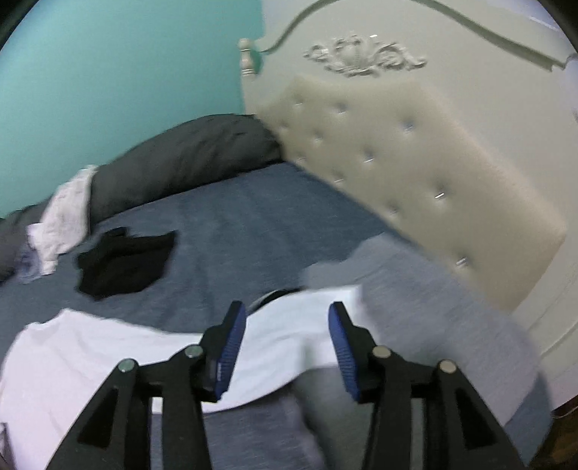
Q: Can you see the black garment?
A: Yes.
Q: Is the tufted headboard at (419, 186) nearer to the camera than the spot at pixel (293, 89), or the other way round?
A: The tufted headboard at (419, 186).
